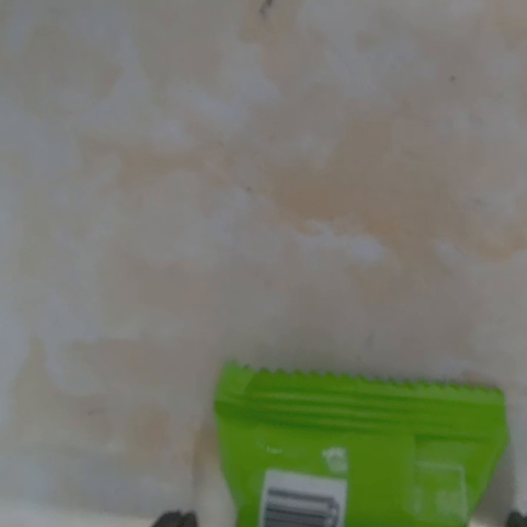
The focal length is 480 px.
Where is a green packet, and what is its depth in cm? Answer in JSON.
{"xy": [356, 463], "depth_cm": 8.3}
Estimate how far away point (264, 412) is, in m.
0.086
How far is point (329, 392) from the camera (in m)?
0.088
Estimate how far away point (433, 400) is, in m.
0.089
